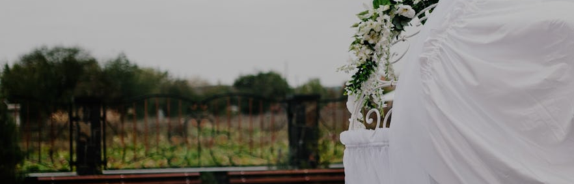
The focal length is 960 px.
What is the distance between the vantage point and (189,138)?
48.3 feet

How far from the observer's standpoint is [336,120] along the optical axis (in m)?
15.3

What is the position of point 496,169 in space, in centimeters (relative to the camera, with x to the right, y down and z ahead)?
(75, 28, 336)

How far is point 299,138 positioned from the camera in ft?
43.1

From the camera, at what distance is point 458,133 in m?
3.52

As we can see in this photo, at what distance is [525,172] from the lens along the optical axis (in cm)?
324

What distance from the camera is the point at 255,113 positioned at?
98.1 ft

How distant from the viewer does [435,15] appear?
4024mm

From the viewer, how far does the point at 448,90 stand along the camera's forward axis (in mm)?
3688

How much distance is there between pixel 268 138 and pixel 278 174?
245cm

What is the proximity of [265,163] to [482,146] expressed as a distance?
1026 cm

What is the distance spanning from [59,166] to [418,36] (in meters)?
10.2

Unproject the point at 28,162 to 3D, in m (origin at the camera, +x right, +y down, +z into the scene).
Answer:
(-3.46, 0.96, 13.46)

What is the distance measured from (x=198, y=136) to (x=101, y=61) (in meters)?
25.2

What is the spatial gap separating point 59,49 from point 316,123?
2716 cm

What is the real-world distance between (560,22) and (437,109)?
25.5 inches

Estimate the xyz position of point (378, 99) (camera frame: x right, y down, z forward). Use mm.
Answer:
(462, 37, 4812)

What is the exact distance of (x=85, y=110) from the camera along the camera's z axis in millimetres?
12798
